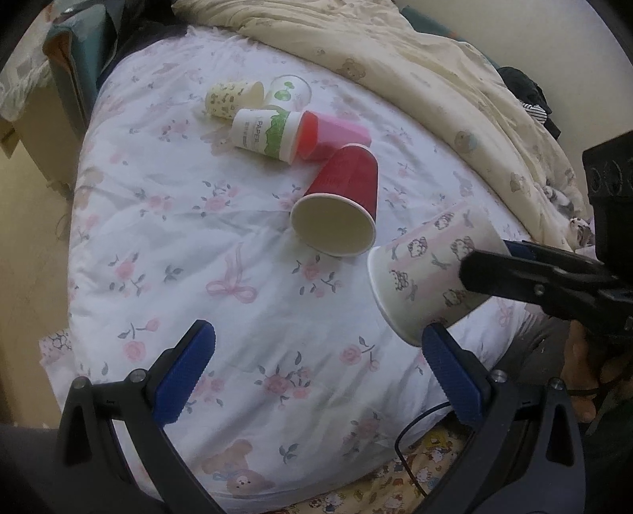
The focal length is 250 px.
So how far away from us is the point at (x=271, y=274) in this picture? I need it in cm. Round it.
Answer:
approximately 24 cm
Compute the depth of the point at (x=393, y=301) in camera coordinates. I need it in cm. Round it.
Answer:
approximately 12 cm
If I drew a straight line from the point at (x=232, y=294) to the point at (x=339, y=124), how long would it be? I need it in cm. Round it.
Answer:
approximately 24 cm
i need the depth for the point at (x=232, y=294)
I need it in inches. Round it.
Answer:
approximately 9 in
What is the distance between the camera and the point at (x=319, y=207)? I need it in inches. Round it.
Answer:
approximately 9 in
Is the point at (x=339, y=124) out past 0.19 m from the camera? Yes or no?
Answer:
yes
